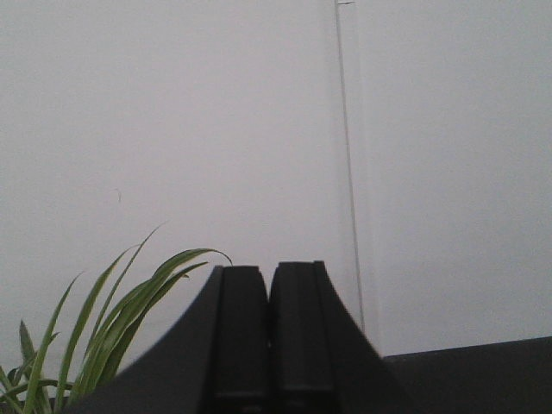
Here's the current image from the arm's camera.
Q: Please estimate how far the spot at pixel (214, 122) lies from the spot at pixel (365, 277). [cm] Digits only.
A: 35.5
Q: Check the photo: how much farther is the spot at pixel (461, 19) than the leaves at (103, 336) (cm)? Digits only. Not visible? Then just say "None".
A: 24.2
